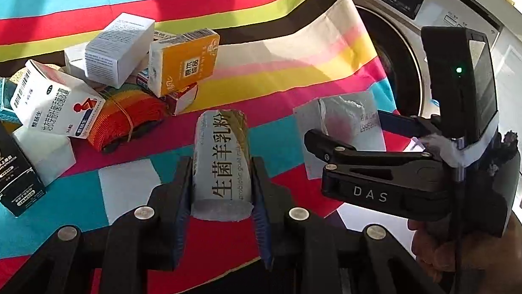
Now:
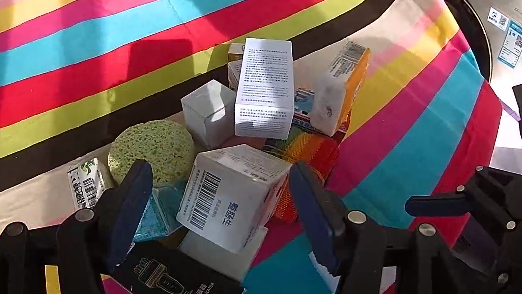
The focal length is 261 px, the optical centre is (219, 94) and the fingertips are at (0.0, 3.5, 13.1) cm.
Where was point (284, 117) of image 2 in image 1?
[111, 66]
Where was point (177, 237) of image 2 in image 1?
[14, 126]
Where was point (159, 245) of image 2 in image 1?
[1, 125]
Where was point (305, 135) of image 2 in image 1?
[137, 91]
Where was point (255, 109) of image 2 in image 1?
[93, 55]
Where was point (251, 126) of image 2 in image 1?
[91, 69]
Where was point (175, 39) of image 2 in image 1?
[98, 15]
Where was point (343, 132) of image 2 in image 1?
[174, 99]
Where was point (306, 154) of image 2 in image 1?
[125, 101]
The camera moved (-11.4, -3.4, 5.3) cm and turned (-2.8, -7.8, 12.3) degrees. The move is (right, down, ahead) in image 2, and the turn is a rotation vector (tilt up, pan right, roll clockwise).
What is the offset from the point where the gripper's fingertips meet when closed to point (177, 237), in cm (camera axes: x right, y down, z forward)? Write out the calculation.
Match in image 1: (14, 126)
Lens distortion: too large to triangulate
Depth: about 14.5 cm
Right of the camera: about -2.6 cm
Down from the camera: about 8.9 cm
From the fingertips = (right, down, depth) - fingertips = (-2.6, 8.9, 14.5) - (0.0, 3.5, 13.1) = (-2.6, 5.4, 1.4) cm
Between the fingers? no
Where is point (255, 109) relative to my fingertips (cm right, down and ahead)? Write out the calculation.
Match in image 1: (93, 55)
Lens distortion: too large to triangulate
Depth: about 17.4 cm
Right of the camera = (x - centre x) * depth / focal length = (255 - 219) * 17.4 / 261 = 2.4 cm
Down from the camera = (y - centre y) * depth / focal length = (109 - 94) * 17.4 / 261 = 1.0 cm
From the fingertips = (right, down, depth) - fingertips = (2.4, 1.0, 17.4) - (0.0, 3.5, 13.1) = (2.4, -2.5, 4.3) cm
Between the fingers? no
